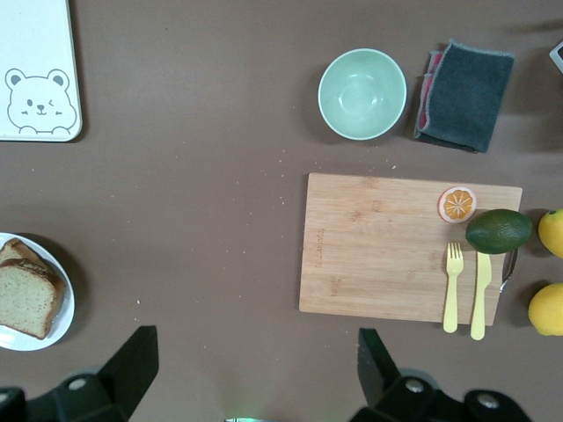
Question: The wooden board located at column 376, row 237 — depth? Tell me briefly.
Answer: Maybe 54.5 cm.

Question: How wide is the green bowl located at column 362, row 88, so I know how far to open the claw? Answer in a sentence.
Answer: I'd estimate 11.9 cm.

Question: Of the two, the green bowl located at column 362, row 88 and the plate located at column 14, row 340, which is closest to the camera? Tell me briefly.
Answer: the green bowl

Question: Along the viewing direction, how far away is the fork located at column 454, row 261? Tell me briefly.
Answer: Approximately 53.4 cm.

